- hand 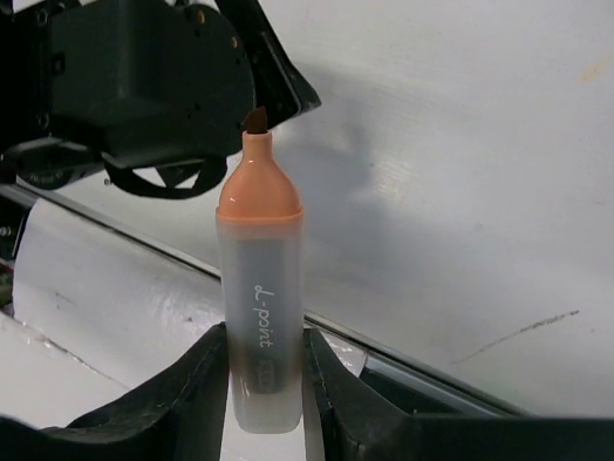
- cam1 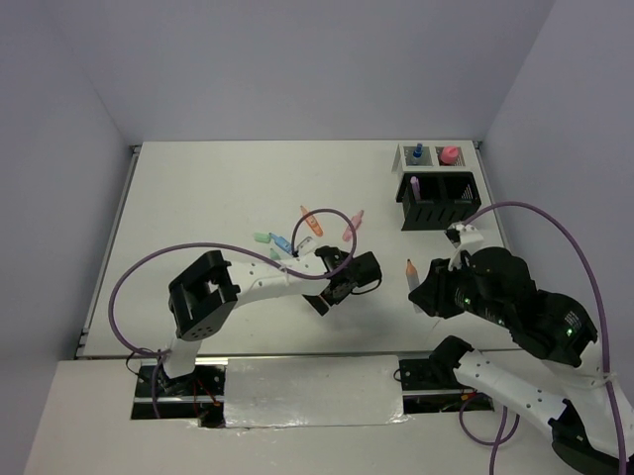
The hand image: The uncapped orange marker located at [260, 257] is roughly 21 mm across.
